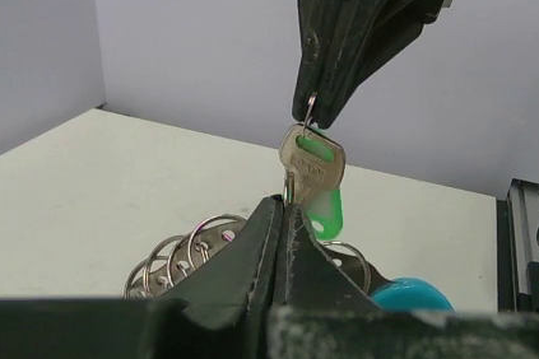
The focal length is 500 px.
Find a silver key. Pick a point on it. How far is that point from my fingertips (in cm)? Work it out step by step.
Where the fingertips would meet: pixel (283, 212), depth ≈ 14.9 cm
Silver key: pixel (316, 175), depth ≈ 17.1 cm
Forward = object depth − fingertip depth = 17.1 − 14.9 = 2.2 cm
Right of the fingertips ≈ 1.0 cm
Down from the fingertips ≈ -1.0 cm
Distance = √(forward² + right² + down²) = √(2.2² + 1.0² + (-1.0)²) = 2.6 cm
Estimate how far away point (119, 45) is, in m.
0.897
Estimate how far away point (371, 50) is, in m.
0.192
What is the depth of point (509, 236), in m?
0.649
